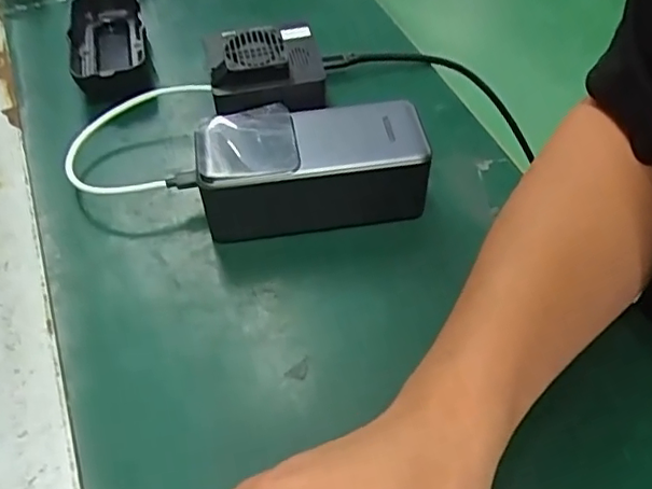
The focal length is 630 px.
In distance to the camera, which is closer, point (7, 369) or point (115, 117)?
point (7, 369)

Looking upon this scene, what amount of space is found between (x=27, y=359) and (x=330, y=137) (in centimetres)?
19.7

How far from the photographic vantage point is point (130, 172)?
15.90 inches

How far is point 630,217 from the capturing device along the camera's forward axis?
0.298 m

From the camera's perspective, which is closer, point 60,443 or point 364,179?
point 60,443

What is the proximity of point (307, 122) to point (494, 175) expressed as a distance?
0.424ft

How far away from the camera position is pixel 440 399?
0.224 meters

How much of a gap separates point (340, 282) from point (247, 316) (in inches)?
2.23

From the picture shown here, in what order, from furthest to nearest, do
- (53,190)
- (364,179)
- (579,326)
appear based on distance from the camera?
(53,190)
(364,179)
(579,326)

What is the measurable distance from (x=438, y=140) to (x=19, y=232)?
0.888 ft

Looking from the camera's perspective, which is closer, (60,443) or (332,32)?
(60,443)

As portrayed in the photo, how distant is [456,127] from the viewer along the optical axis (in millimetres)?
441

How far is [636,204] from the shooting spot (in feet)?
0.983

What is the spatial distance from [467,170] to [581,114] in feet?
0.283

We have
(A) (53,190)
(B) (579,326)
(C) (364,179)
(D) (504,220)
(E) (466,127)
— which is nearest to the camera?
(B) (579,326)

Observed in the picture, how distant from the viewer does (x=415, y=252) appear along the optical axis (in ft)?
1.220

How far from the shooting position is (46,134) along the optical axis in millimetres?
426

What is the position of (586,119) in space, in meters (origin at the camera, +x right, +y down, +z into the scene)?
(0.139, -0.067, 0.331)

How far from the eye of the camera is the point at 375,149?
0.347 metres

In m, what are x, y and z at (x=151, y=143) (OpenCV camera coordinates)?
(-0.118, -0.068, 0.428)

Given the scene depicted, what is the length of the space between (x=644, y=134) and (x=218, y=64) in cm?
26.3

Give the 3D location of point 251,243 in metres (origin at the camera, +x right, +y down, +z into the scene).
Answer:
(-0.044, 0.000, 0.372)

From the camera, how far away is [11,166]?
1.334 ft
